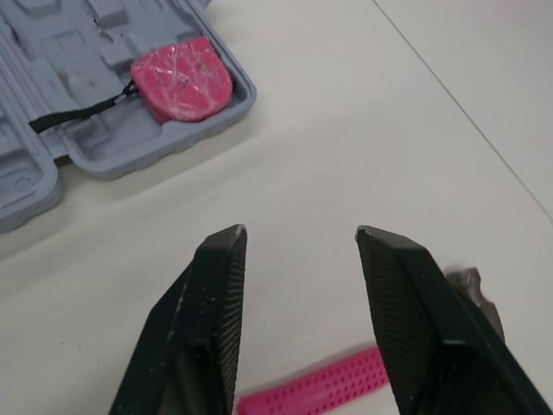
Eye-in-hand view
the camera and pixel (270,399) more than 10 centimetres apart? yep
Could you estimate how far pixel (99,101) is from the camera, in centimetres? Its depth is about 20.0 centimetres.
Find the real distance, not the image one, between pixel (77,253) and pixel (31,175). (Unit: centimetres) Just about 4.7 centimetres.
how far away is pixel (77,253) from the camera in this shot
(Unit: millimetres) Estimated at 175 millimetres.
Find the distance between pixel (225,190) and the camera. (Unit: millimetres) The depth is 212 millimetres.
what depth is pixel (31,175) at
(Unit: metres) Around 0.173 metres.
